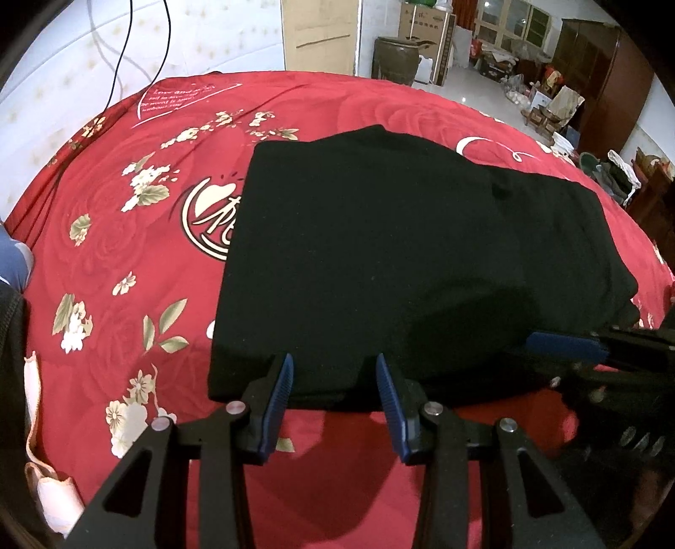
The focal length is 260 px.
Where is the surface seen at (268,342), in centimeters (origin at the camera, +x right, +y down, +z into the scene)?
(-3.4, 2.7, 13.1)

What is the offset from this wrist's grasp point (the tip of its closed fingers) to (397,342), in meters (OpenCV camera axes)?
(0.034, -0.007, 0.002)

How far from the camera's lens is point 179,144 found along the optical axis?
0.232 meters

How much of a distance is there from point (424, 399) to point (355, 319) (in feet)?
0.205

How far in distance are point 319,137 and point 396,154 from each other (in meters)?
0.088

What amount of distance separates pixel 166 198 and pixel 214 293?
12.1 cm

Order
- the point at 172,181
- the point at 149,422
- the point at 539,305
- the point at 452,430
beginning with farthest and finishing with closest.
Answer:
the point at 172,181 > the point at 539,305 > the point at 149,422 > the point at 452,430

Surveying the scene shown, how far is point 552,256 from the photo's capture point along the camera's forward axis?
0.159 meters

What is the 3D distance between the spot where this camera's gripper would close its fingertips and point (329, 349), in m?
0.005

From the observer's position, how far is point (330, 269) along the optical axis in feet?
0.484

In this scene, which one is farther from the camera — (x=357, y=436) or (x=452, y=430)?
(x=357, y=436)

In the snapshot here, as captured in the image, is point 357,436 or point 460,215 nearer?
point 357,436

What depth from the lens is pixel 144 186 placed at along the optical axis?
199 millimetres

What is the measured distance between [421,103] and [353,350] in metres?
0.372

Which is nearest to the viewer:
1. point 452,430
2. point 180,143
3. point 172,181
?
point 452,430

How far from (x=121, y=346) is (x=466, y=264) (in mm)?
240

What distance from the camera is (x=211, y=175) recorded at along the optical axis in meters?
0.202

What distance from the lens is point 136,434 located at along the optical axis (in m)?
0.107

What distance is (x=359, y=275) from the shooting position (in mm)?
146

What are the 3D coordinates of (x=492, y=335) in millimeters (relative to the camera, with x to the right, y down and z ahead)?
(95, 27, 132)

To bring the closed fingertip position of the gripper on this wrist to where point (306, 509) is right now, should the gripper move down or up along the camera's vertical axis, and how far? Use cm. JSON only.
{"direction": "down", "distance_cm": 8.0}

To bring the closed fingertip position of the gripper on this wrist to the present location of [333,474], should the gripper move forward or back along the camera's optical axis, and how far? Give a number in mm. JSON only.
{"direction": "back", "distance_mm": 21}

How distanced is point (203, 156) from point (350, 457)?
0.284 meters

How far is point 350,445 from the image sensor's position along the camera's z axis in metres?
0.117

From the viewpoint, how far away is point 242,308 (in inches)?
5.39

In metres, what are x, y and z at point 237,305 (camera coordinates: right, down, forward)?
(-0.053, 0.008, 0.138)

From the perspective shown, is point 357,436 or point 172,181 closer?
point 357,436
